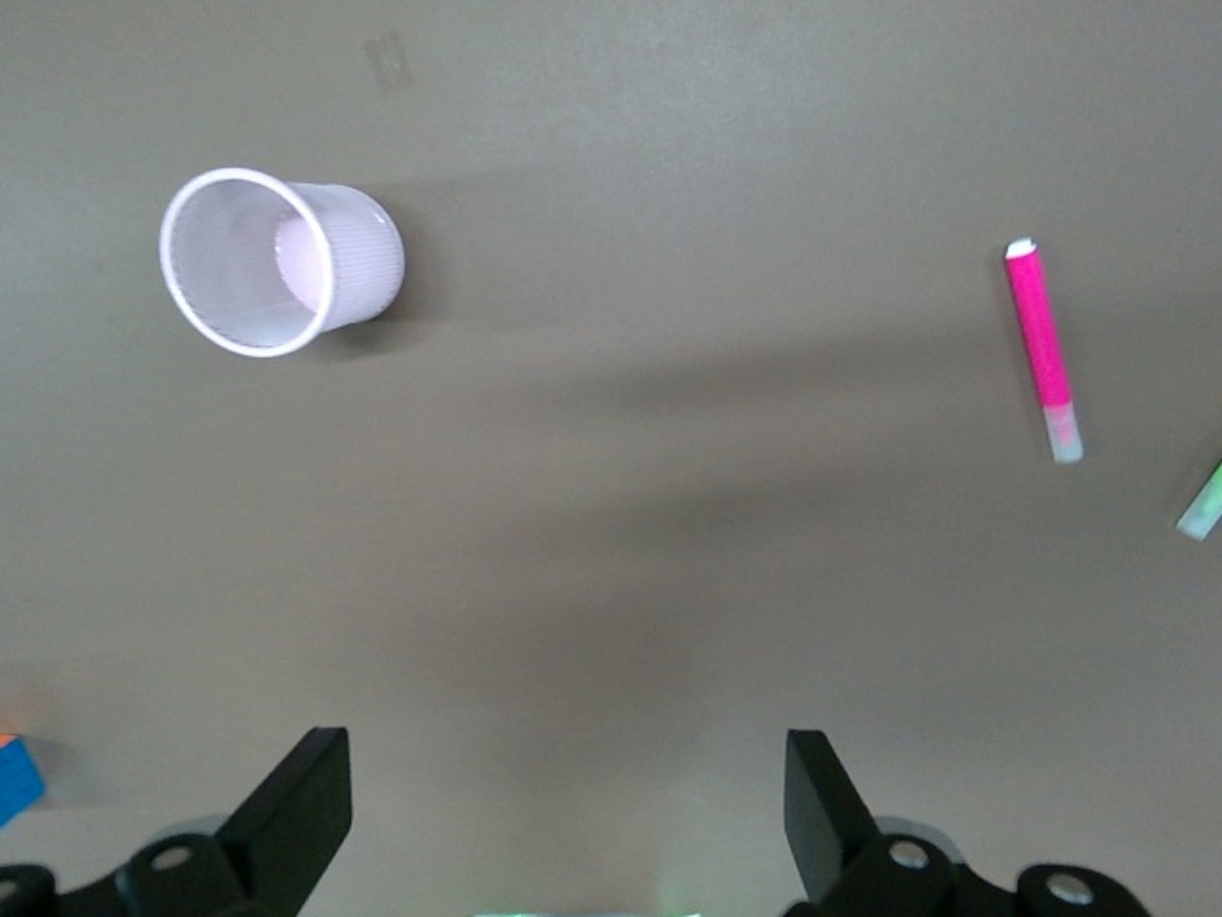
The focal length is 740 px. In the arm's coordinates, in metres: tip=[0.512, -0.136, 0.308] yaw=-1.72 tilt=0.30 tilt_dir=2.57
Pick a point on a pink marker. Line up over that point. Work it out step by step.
Pink marker: pixel (1024, 268)
Going straight down, the gripper lands at: (663, 389)
Error right in the picture ~ 0.196 m
Error up in the picture ~ 0.073 m
Picture right, in the arm's axes = (cos(yaw), sin(yaw)) = (cos(-1.72), sin(-1.72)) = (-0.149, -0.989)
Picture up, in the arm's axes = (-sin(yaw), cos(yaw)) = (0.989, -0.149)
Move = error right * picture right + error up * picture up = 0.196 * (-0.149, -0.989) + 0.073 * (0.989, -0.149) = (0.043, -0.205) m
New position = tip + move = (0.512, -0.136) + (0.043, -0.205) = (0.555, -0.341) m
Distance to move = sqrt(0.043**2 + (-0.205)**2) = 0.209 m
Lined up to begin with (within 0.02 m)? 0.209 >= 0.02, so no
